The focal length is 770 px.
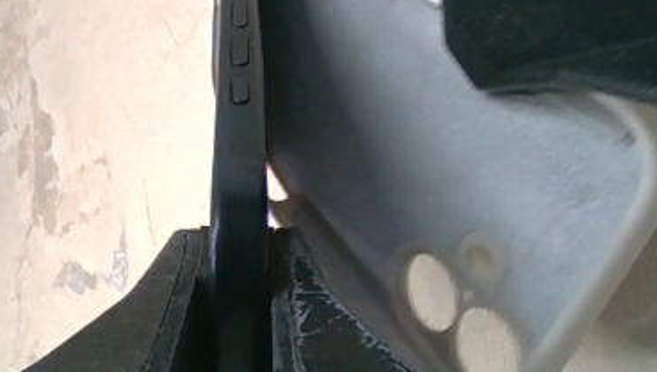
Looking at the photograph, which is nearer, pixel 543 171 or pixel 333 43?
pixel 543 171

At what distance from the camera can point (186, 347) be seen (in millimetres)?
88

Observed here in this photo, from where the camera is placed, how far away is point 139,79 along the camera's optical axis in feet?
0.968

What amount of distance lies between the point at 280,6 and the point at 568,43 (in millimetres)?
95

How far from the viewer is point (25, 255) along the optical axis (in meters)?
0.380

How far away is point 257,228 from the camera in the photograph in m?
0.115

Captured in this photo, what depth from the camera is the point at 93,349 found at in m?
0.087

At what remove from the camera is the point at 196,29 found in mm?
266

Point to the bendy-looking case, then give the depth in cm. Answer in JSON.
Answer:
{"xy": [412, 125], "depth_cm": 16.9}

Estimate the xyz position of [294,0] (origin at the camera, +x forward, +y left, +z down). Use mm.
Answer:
(190, 9, -47)

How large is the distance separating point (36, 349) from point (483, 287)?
0.956ft

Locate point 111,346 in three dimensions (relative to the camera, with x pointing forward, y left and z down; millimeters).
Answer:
(87, 25, 18)

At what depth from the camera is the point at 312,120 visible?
0.192 m

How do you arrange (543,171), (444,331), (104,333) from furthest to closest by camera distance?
(444,331), (543,171), (104,333)

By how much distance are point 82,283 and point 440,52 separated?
239 mm

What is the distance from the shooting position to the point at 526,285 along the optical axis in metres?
0.156

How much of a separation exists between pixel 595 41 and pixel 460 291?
7.0 cm

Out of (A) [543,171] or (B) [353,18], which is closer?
(A) [543,171]
